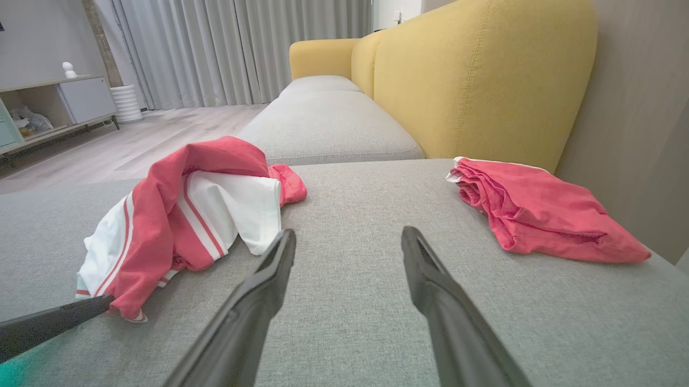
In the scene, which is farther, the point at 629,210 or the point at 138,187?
the point at 629,210

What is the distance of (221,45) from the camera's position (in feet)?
10.28

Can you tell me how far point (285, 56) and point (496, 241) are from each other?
12.140 ft

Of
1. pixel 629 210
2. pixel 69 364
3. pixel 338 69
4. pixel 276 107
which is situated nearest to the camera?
pixel 69 364

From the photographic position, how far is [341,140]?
699mm

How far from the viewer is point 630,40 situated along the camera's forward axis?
487mm

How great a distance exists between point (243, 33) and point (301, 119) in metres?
3.11

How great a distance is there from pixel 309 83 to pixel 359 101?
0.93m

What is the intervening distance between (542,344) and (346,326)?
14.3cm

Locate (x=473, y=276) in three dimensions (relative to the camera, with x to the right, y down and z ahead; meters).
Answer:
(0.116, 0.056, 0.238)

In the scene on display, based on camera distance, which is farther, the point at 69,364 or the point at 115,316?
the point at 115,316

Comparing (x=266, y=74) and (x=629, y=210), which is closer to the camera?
(x=629, y=210)

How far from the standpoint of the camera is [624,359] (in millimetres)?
176

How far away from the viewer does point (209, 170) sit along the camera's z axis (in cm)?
25.1

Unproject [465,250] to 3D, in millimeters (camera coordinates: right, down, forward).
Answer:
(121, 36, 266)

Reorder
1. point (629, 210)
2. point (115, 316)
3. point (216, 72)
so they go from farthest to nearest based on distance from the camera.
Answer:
point (216, 72) > point (629, 210) > point (115, 316)

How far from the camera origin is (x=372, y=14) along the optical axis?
121.41 inches

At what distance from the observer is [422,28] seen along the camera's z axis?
78.1cm

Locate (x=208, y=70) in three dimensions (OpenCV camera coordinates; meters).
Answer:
(-1.696, -1.799, 3.254)

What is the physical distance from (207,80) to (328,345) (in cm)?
398.7

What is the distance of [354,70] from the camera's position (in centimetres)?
225.2

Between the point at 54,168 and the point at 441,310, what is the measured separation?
2533 mm

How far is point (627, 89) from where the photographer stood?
1.654 feet
